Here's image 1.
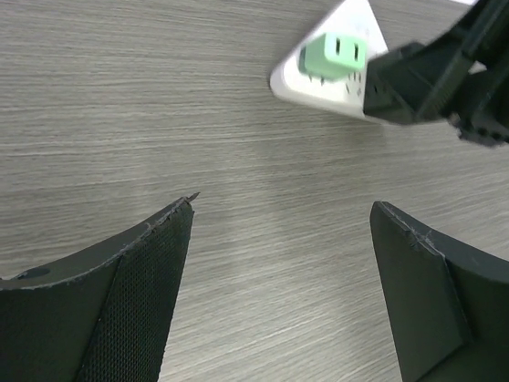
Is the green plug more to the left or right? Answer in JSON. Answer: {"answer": "right"}
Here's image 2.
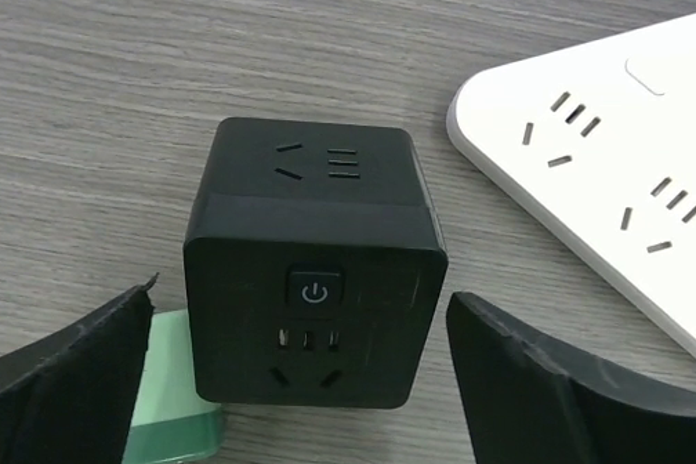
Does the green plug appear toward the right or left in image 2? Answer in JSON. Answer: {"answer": "left"}
